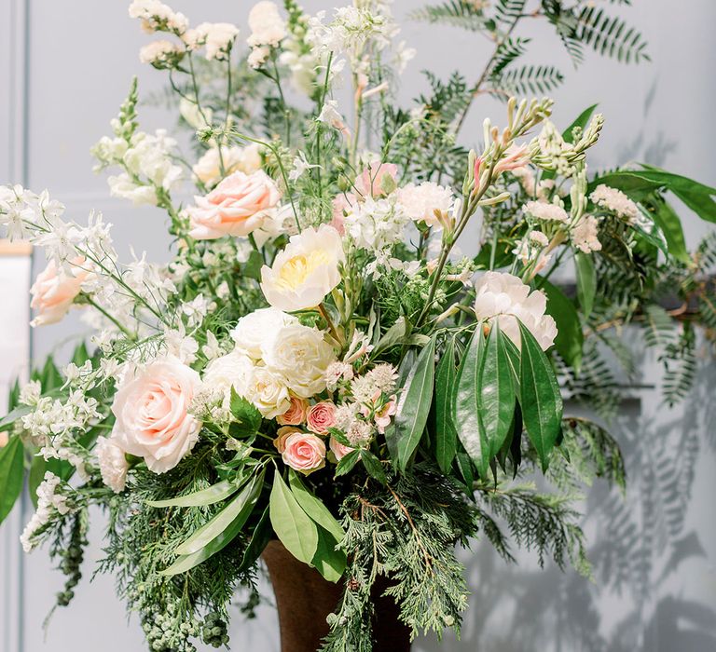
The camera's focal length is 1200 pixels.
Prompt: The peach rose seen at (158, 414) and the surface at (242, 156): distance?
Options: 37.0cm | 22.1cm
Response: 37.0cm

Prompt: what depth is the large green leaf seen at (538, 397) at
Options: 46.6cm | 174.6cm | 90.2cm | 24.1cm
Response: 90.2cm

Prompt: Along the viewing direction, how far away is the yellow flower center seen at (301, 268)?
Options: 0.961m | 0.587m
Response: 0.961m

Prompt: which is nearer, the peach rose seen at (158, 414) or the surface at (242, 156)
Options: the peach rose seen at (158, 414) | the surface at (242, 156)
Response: the peach rose seen at (158, 414)

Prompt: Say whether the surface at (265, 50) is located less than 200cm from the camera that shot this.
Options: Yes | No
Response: Yes

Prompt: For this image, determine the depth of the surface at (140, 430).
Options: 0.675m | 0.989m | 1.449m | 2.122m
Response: 0.989m

